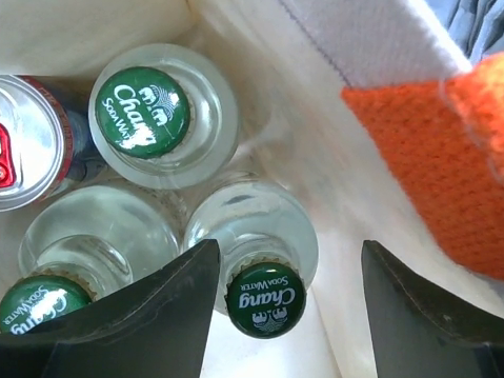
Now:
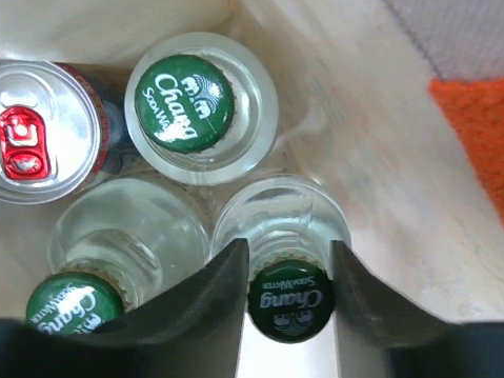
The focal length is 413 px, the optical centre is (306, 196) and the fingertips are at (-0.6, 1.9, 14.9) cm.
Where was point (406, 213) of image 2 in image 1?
[362, 208]
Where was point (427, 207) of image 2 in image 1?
[377, 202]
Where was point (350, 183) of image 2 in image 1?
[313, 184]
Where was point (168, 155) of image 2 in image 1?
[132, 161]
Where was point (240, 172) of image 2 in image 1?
[204, 175]
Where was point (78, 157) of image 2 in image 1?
[43, 165]
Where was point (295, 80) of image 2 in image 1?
[256, 87]
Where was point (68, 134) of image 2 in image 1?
[32, 143]
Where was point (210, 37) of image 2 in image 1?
[170, 48]
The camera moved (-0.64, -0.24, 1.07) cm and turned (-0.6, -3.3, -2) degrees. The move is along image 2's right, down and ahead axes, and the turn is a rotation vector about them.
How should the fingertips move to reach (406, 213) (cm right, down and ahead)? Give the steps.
Match in image 1: (362, 208)
Lens distortion: small
With the camera's turn undone = (362, 208) rotated by (0.6, 3.3, 2) degrees = (386, 206)
Disparity in x = 386 - 406 = -20 px
Pixels from centre = 386 - 306 = 80 px
Depth = (focal length * move right - pixels from centre * move ahead) / disparity = (413 * (-0.64) - 80 * 1.07) / (-20) = (-264.32 - 85.6) / (-20) = -349.92 / (-20) = 17.5 cm
Right of the camera = (x - centre x) * depth / focal length = (406 - 306) * 17.5 / 413 = 4.2 cm
Down from the camera = (y - centre y) * depth / focal length = (213 - 196) * 17.5 / 413 = 0.7 cm
From the fingertips = (right, down, depth) - fingertips = (4.2, 0.7, 17.5) - (-0.6, 1.9, 14.9) = (4.8, -1.2, 2.6) cm
Is that point where the fingertips would close? no
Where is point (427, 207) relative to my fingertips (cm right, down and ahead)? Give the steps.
Match in image 1: (377, 202)
Lens distortion: small
With the camera's turn undone = (377, 202) rotated by (0.6, 3.3, 2) degrees = (402, 201)
Disparity in x = 402 - 427 = -25 px
Pixels from centre = 402 - 306 = 96 px
Depth = (focal length * move right - pixels from centre * move ahead) / disparity = (413 * (-0.64) - 96 * 1.07) / (-25) = (-264.32 - 102.72) / (-25) = -367.04 / (-25) = 14.7 cm
Right of the camera = (x - centre x) * depth / focal length = (427 - 306) * 14.7 / 413 = 4.3 cm
Down from the camera = (y - centre y) * depth / focal length = (207 - 196) * 14.7 / 413 = 0.4 cm
From the fingertips = (right, down, depth) - fingertips = (4.3, 0.4, 14.7) - (-0.6, 1.9, 14.9) = (4.9, -1.5, -0.2) cm
Is that point where the fingertips would close? maybe
